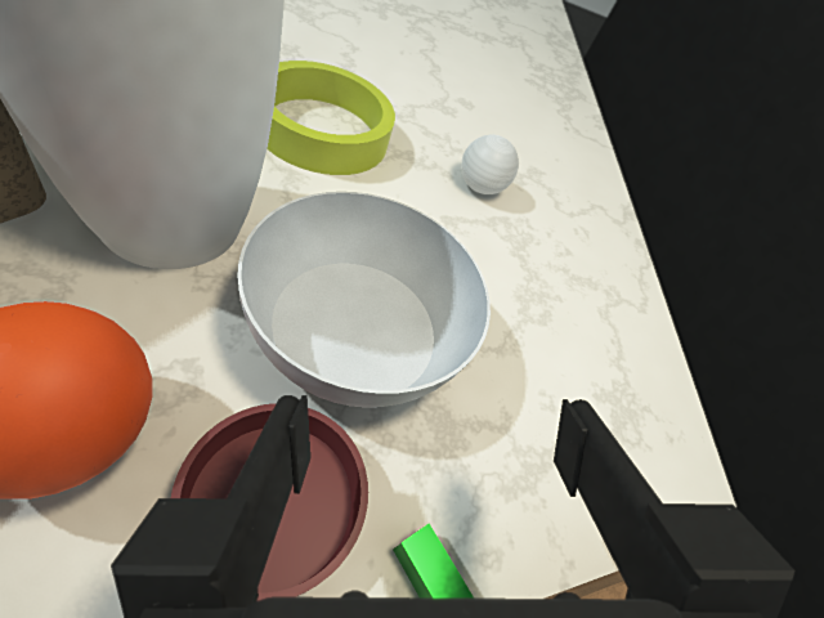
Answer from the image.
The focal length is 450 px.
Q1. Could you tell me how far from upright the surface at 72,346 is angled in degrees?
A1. 64 deg.

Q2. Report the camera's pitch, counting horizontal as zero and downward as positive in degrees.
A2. 50 deg.

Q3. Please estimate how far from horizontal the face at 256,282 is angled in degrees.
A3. 68 deg.

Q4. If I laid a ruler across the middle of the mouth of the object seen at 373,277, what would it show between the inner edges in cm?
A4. 10.6 centimetres.

